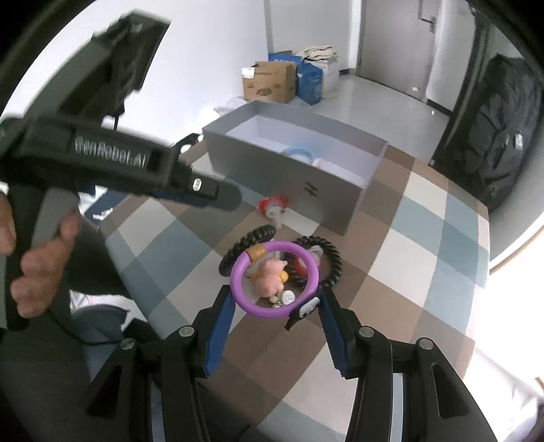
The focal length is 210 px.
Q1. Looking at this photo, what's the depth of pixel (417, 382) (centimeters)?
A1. approximately 4.8 centimeters

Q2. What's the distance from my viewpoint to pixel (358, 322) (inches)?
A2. approximately 3.2 inches

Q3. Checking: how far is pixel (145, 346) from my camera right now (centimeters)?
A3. approximately 6.6 centimeters

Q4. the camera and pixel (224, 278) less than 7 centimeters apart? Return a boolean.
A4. false

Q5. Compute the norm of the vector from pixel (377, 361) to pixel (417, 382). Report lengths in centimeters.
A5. approximately 1.9 centimeters

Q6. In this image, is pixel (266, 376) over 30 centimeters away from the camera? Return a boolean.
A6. false

